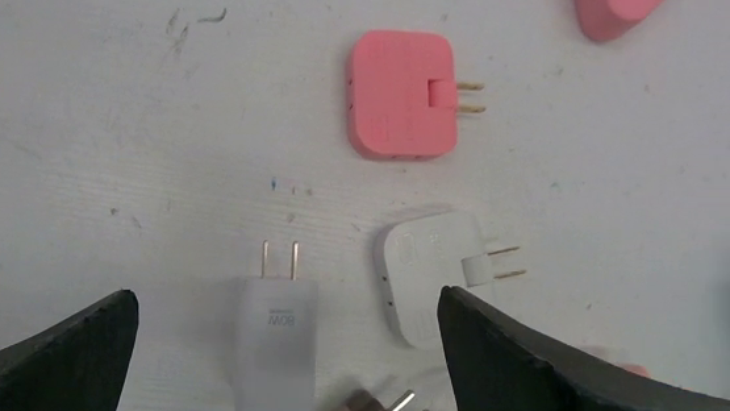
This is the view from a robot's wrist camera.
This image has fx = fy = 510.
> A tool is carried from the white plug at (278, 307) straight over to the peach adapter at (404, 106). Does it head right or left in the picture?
right
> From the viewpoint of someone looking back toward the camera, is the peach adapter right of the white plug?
no
